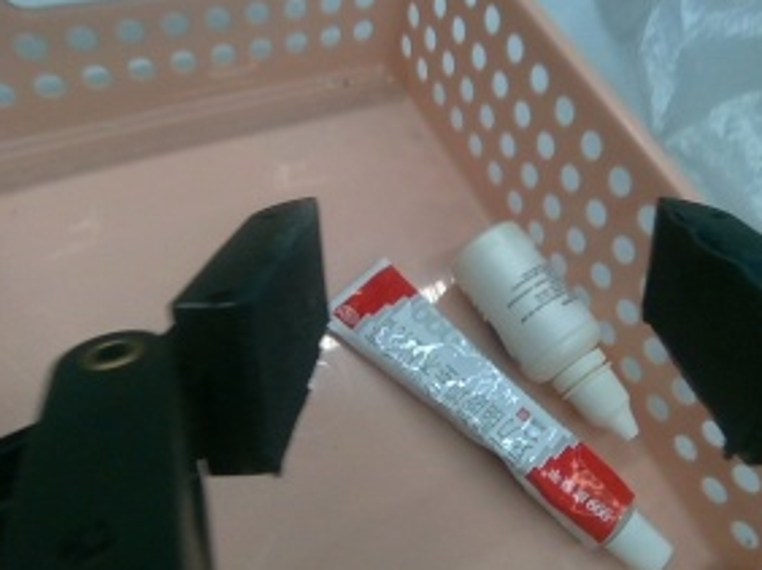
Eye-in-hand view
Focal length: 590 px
In a copy of this image mirrored left-to-right, is the red-and-white tube to the right or left of the small white bottle at x=547, y=325? -> Right.
To centre the small white bottle at x=547, y=325, which direction would be productive to pan, left or right? -> Right.
